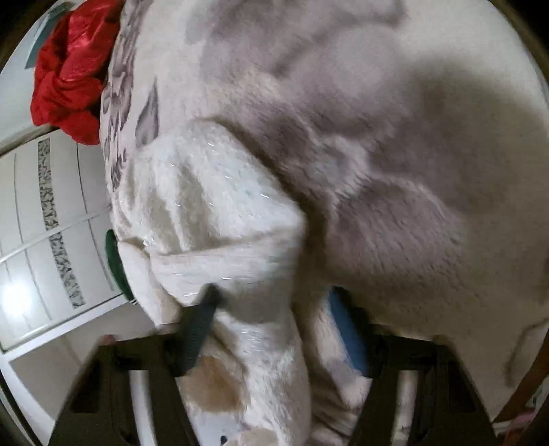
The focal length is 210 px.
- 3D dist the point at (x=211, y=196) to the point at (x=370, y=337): 104 millimetres
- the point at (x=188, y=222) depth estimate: 124 millimetres
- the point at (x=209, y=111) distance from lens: 130 millimetres
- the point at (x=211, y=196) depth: 116 millimetres
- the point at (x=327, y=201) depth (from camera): 93 millimetres
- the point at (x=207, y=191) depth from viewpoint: 117 millimetres
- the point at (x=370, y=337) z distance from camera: 70 millimetres
